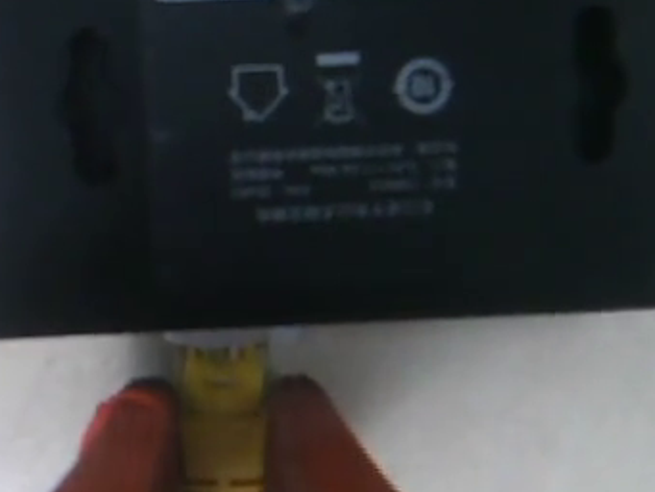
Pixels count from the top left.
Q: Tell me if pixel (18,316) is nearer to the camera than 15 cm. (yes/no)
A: Yes
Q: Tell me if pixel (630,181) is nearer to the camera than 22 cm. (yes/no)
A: Yes
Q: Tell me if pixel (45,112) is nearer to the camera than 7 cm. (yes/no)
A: No
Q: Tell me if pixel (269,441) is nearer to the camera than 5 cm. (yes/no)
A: No
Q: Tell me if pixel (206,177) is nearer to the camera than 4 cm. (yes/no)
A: No
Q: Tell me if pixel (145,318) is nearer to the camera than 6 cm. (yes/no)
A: No
